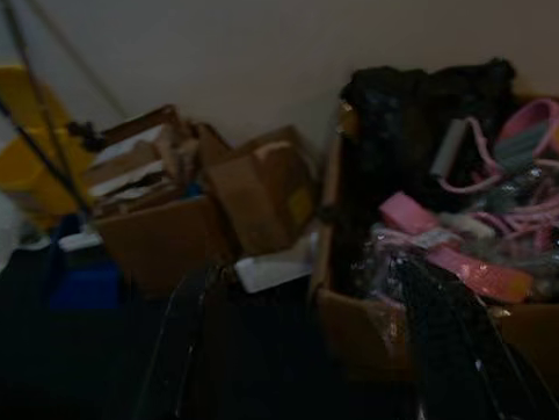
<question>Which object has the greater depth, the spot at (72, 21) or the spot at (445, 110)? Reply in plain English.</question>
<answer>The spot at (72, 21) sits farther back.</answer>
<question>Which object has the greater depth, the spot at (508, 284) or the spot at (380, 230)? Reply in plain English.</question>
<answer>The spot at (380, 230) sits farther back.</answer>
<question>Which object has the greater depth, the spot at (544, 121) or the spot at (232, 218)? Reply in plain English.</question>
<answer>The spot at (232, 218) sits farther back.</answer>
<question>distance camera the spot at (445, 103)
Reply in plain English.</question>
<answer>79.3 centimetres from the camera.</answer>
<question>Please compute the straight-line distance between the spot at (508, 284) and the spot at (380, 230). Reply in plain English.</question>
<answer>Roughly 18.3 centimetres.</answer>
<question>Measure the straight-line distance from the spot at (544, 121) to the spot at (445, 103). Reply in plain English.</question>
<answer>Approximately 16.6 centimetres.</answer>
